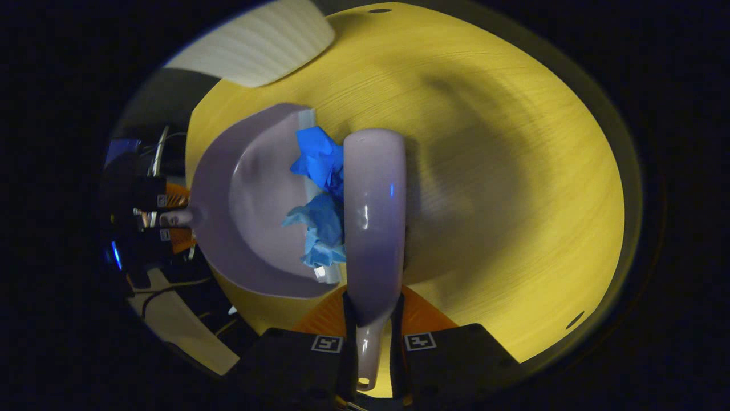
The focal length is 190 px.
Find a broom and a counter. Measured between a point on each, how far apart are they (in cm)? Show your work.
Broom: at (373, 217), depth ≈ 9.8 cm
Counter: at (512, 170), depth ≈ 11.2 cm
Difference across the image ≈ 12.7 cm
Depth difference = 11.2 - 9.8 = 1.4 cm
Straight-line distance = √(difference across the image² + depth difference²) = √(12.7² + 1.4²) = 12.8 cm
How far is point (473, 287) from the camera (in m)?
0.136
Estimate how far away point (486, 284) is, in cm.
13.2
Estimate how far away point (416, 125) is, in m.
0.131
